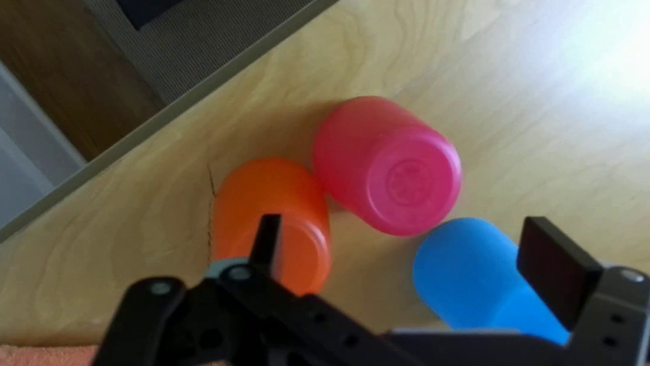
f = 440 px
Work out how far the blue cup at (476, 275) is from the pink cup at (386, 167). 10.0 cm.
Work out how far the surface at (581, 242) is from the surface at (42, 297). 38.5 cm.
Work out how far the surface at (566, 63) is from the surface at (482, 69). 6.0 cm.
Work out how far the surface at (444, 211) is from the surface at (353, 42). 12.6 cm.
What distance separates the surface at (42, 297) from the camera? 28.8 cm.
Distance of the blue cup at (476, 275) from the lens? 25.9 cm.
